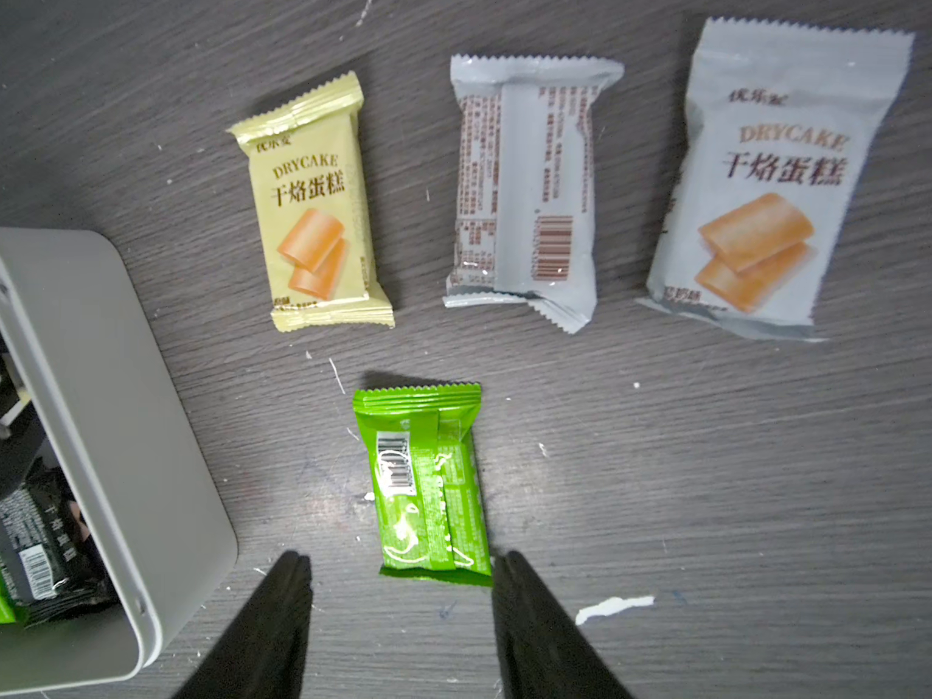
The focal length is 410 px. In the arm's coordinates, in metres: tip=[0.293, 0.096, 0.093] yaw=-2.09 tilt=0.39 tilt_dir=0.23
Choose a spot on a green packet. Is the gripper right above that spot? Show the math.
Green packet: pixel (412, 421)
Where the gripper would land: (466, 437)
Error right in the picture ≈ -0.024 m
Error up in the picture ≈ 0.002 m
Picture right, in the arm's axes = (cos(yaw), sin(yaw)) = (cos(-2.09), sin(-2.09)) = (-0.496, -0.868)
Picture up, in the arm's axes = (-sin(yaw), cos(yaw)) = (0.868, -0.496)
Move = error right × picture right + error up × picture up = -0.024 × (-0.496, -0.868) + 0.002 × (0.868, -0.496) = (0.014, 0.020) m
Goal = tip + move = (0.293, 0.096) + (0.014, 0.020) = (0.307, 0.116) m
Length of the move = √(0.014² + 0.020²) = 0.024 m
Lined up (within 0.02 m)? 0.024 ≥ 0.02, so no
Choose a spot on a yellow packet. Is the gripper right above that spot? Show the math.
Yellow packet: pixel (298, 142)
Where the gripper would land: (466, 437)
Error right in the picture ≈ -0.068 m
Error up in the picture ≈ 0.106 m
Picture right, in the arm's axes = (cos(yaw), sin(yaw)) = (cos(-2.09), sin(-2.09)) = (-0.496, -0.868)
Picture up, in the arm's axes = (-sin(yaw), cos(yaw)) = (0.868, -0.496)
Move = error right × picture right + error up × picture up = -0.068 × (-0.496, -0.868) + 0.106 × (0.868, -0.496) = (0.126, 0.006) m
Goal = tip + move = (0.293, 0.096) + (0.126, 0.006) = (0.419, 0.102) m
Length of the move = √(0.126² + 0.006²) = 0.126 m
Lined up (within 0.02 m)? 0.126 ≥ 0.02, so no
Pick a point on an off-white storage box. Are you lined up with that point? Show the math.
Off-white storage box: pixel (47, 279)
Where the gripper would land: (466, 437)
Error right in the picture ≈ -0.169 m
Error up in the picture ≈ 0.058 m
Picture right, in the arm's axes = (cos(yaw), sin(yaw)) = (cos(-2.09), sin(-2.09)) = (-0.496, -0.868)
Picture up, in the arm's axes = (-sin(yaw), cos(yaw)) = (0.868, -0.496)
Move = error right × picture right + error up × picture up = -0.169 × (-0.496, -0.868) + 0.058 × (0.868, -0.496) = (0.134, 0.118) m
Goal = tip + move = (0.293, 0.096) + (0.134, 0.118) = (0.427, 0.214) m
Length of the move = √(0.134² + 0.118²) = 0.179 m
Lined up (within 0.02 m)? 0.179 ≥ 0.02, so no
